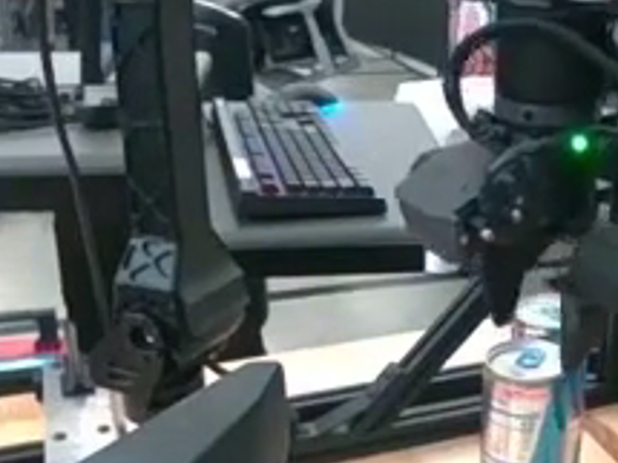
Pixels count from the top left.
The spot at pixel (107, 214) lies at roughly ninety-three centimetres from the camera.
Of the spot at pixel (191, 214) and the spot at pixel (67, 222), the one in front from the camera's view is the spot at pixel (191, 214).
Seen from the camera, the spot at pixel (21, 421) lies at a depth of seventy-five centimetres.
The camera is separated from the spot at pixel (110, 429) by seventy centimetres.
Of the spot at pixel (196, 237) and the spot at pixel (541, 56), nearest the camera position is the spot at pixel (541, 56).
